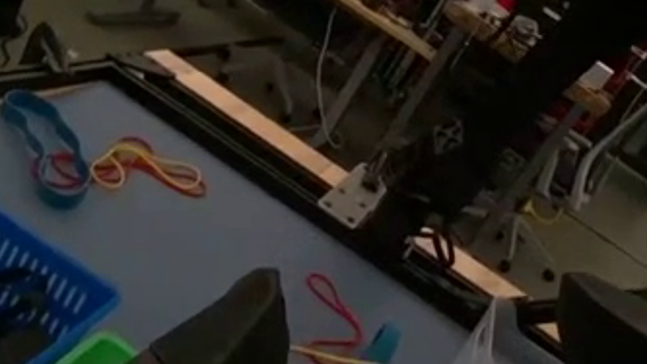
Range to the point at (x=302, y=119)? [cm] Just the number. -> 330.2
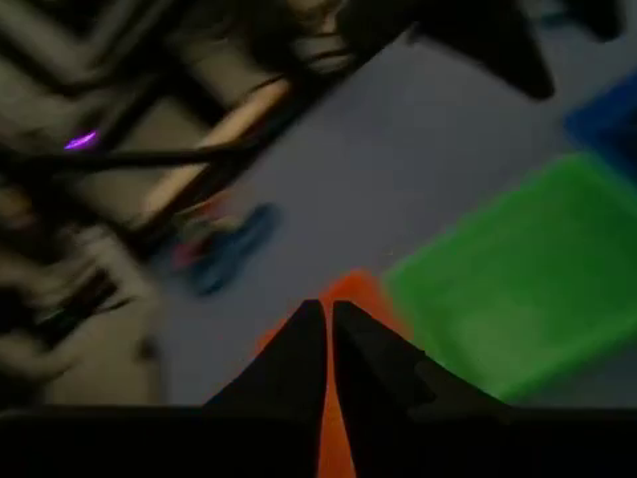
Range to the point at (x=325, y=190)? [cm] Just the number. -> 51.0
